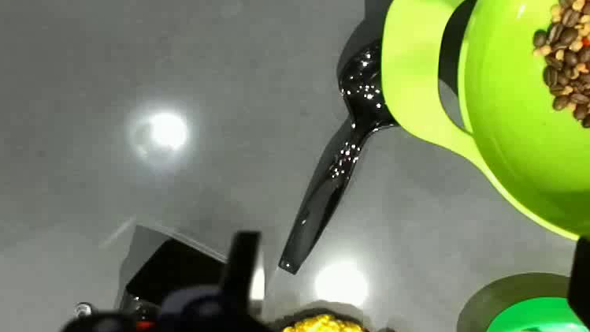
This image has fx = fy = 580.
What's the 3D distance the point at (307, 10) to the point at (447, 212)? Answer in a sentence.

A straight line from the point at (307, 10) to the point at (447, 212) would be 17.3 centimeters long.

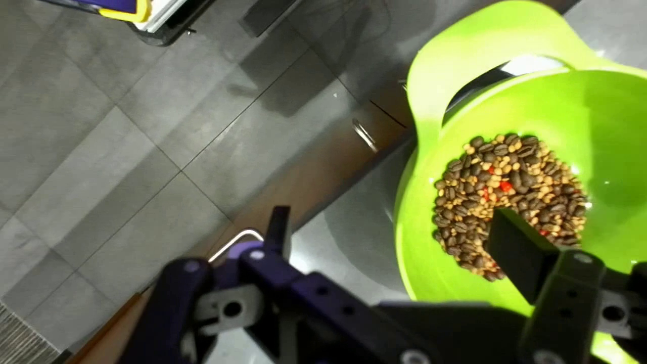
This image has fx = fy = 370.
What's the 3D distance the point at (498, 254) to the point at (410, 162)? Answer in a sentence.

A straight line from the point at (498, 254) to the point at (410, 162) would be 9.1 centimeters long.

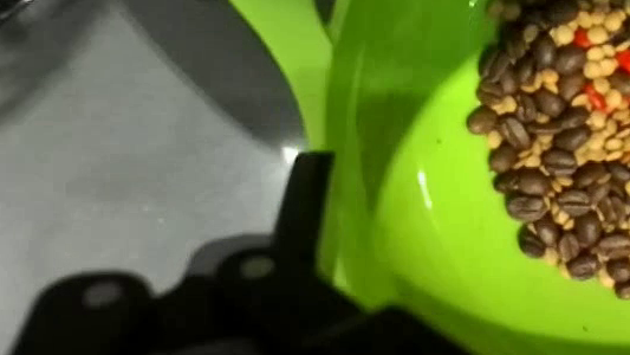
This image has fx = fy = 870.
What's the 3D distance the point at (339, 326) to the point at (80, 39)? Answer in a sentence.

A straight line from the point at (339, 326) to the point at (80, 39) would be 20.3 centimeters long.

